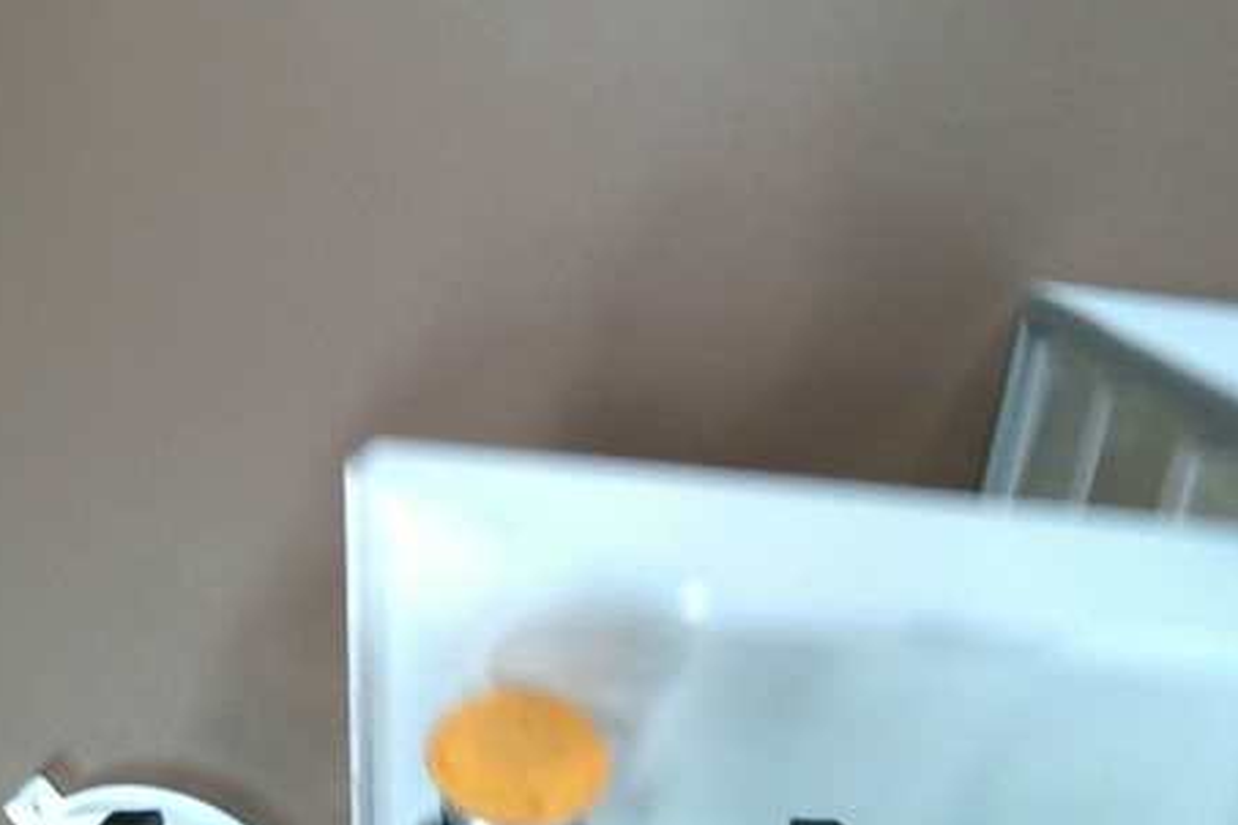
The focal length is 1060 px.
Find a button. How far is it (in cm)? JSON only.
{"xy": [509, 796], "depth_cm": 21.6}
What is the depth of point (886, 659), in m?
0.22
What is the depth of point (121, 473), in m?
0.47
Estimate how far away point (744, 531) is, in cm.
19.2
